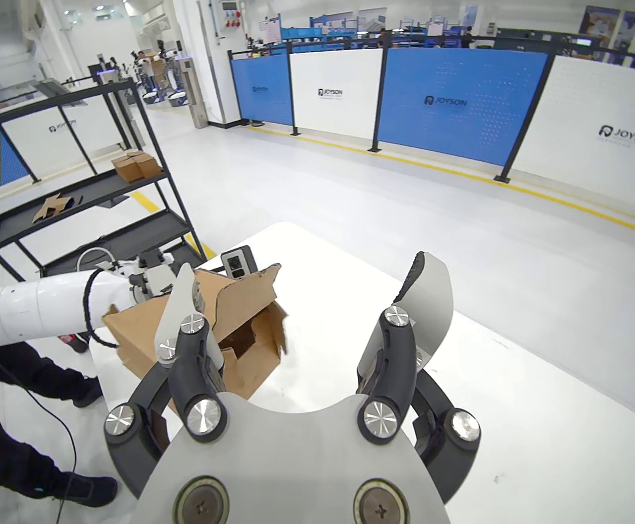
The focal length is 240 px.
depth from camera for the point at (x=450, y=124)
229.9 cm.
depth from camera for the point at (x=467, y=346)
42.8 cm.
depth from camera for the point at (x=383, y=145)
293.9 cm.
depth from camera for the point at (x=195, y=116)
396.0 cm.
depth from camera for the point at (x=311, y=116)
329.0 cm.
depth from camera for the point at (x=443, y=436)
6.5 cm.
